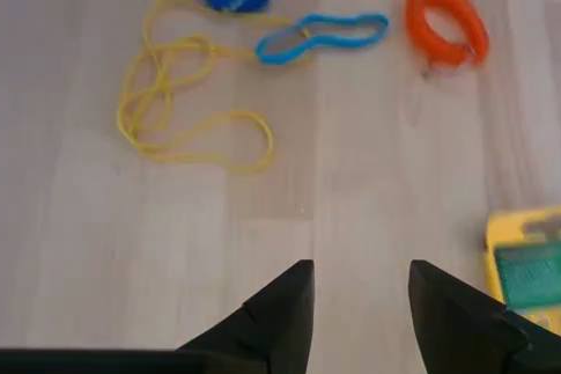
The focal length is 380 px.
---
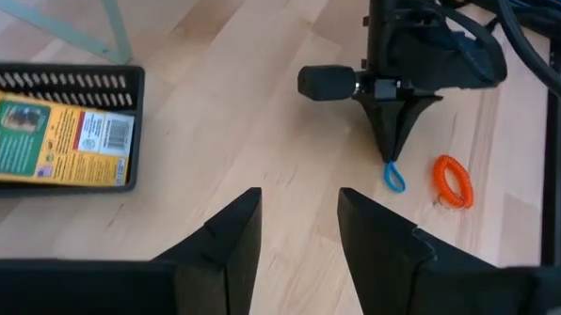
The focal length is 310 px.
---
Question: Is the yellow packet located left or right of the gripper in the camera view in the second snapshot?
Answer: Left

